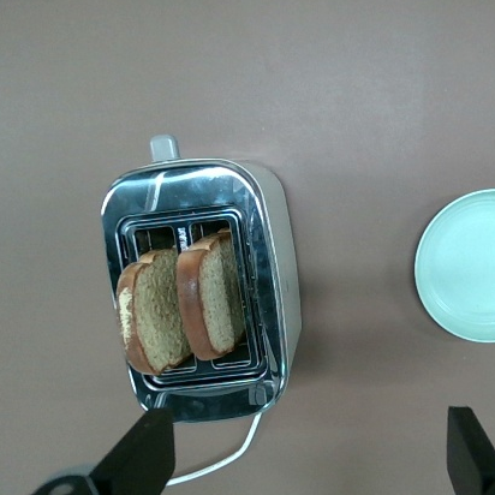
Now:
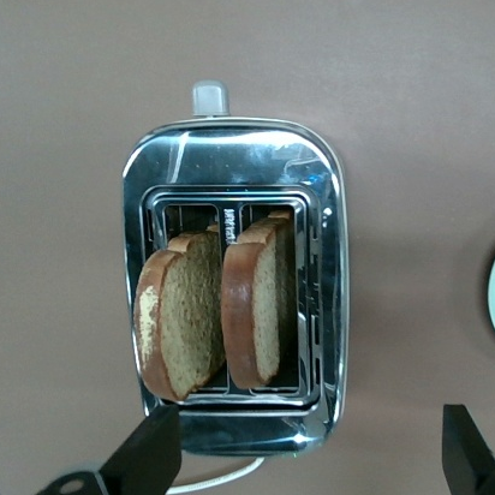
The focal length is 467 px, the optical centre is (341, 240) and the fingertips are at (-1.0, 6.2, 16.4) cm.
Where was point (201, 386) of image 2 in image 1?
[174, 366]
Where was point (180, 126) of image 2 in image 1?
[141, 171]
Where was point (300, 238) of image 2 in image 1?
[236, 243]
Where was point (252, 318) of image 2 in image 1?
[201, 303]
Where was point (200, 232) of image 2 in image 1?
[165, 249]
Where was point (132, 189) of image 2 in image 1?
[109, 221]
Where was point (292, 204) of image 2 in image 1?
[227, 219]
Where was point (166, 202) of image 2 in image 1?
[134, 227]
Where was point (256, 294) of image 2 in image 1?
[203, 286]
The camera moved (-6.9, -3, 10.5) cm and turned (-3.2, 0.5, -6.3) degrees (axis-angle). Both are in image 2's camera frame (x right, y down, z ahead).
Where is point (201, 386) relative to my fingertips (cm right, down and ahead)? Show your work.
Match in image 1: (174, 366)
Lens distortion: small
With the camera's turn undone = (174, 366) rotated by (3.2, -0.5, 6.3) degrees = (160, 320)
Disparity in y = 320 - 386 = -66 px
Pixels from centre = 320 - 240 = 80 px
Depth = (focal length * move down - pixels from centre * move ahead) / disparity = (467 * (-3) - 80 * 10.5) / (-66) = (-1401 - 840) / (-66) = -2241 / (-66) = 34.0 cm
Right of the camera = (x - centre x) * depth / focal length = (201 - 341) * 34.0 / 467 = -10.2 cm
Down from the camera = (y - centre y) * depth / focal length = (386 - 240) * 34.0 / 467 = 10.6 cm
From the fingertips = (right, down, depth) - fingertips = (-10.2, 10.6, 34.0) - (-1.0, 6.2, 16.4) = (-9.2, 4.4, 17.6) cm
Is that point where the fingertips would close? no
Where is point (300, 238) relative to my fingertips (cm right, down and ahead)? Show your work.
Match in image 1: (236, 243)
Lens distortion: small
With the camera's turn undone = (236, 243) rotated by (3.2, -0.5, 6.3) degrees = (233, 205)
Disparity in x = 233 - 300 = -67 px
Pixels from centre = 233 - 341 = -108 px
Depth = (focal length * move right - pixels from centre * move ahead) / disparity = (467 * (-6.9) - (-108) * 10.5) / (-67) = (-3222.3 - (-1134)) / (-67) = -2088.3 / (-67) = 31.2 cm
Right of the camera = (x - centre x) * depth / focal length = (300 - 341) * 31.2 / 467 = -2.7 cm
Down from the camera = (y - centre y) * depth / focal length = (238 - 240) * 31.2 / 467 = -0.1 cm
From the fingertips = (right, down, depth) - fingertips = (-2.7, -0.1, 31.2) - (-1.0, 6.2, 16.4) = (-1.7, -6.3, 14.8) cm
Is that point where the fingertips would close? no
